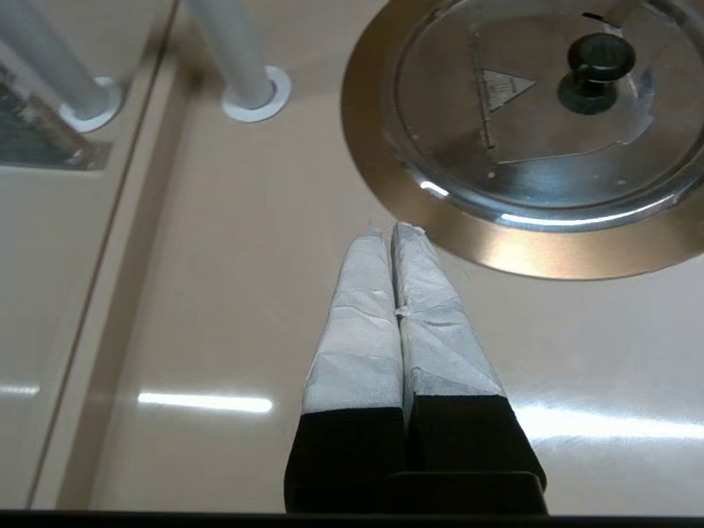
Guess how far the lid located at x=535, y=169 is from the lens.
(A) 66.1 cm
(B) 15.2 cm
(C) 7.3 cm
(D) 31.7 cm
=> D
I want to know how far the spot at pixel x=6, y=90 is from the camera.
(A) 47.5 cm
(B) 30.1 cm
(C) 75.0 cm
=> B
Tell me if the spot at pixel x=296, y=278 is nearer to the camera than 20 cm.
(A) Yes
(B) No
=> B
